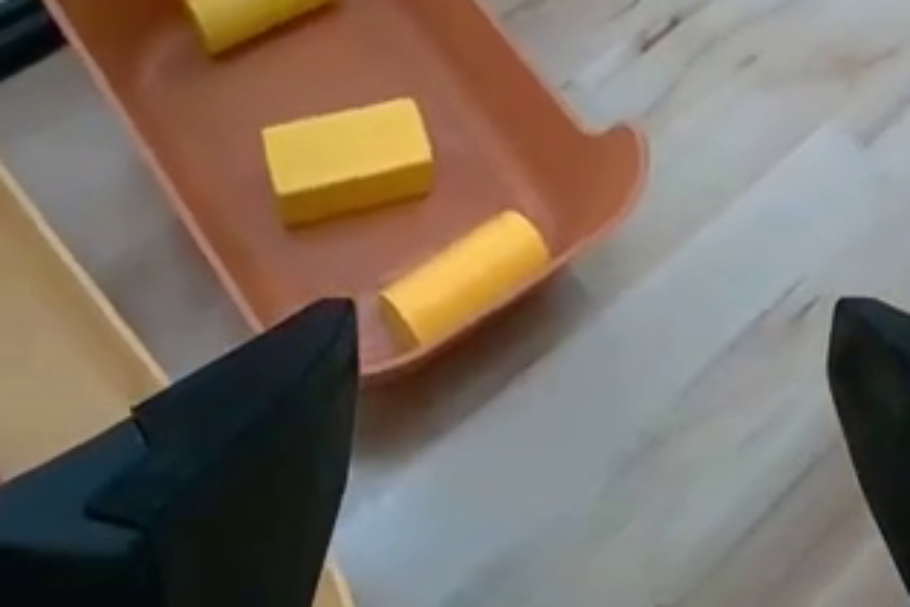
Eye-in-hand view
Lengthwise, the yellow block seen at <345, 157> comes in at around 6 centimetres.
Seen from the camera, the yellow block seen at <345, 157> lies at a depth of 35 centimetres.
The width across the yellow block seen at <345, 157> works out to 4 centimetres.
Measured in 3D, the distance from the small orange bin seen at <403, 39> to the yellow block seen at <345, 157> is 8 centimetres.
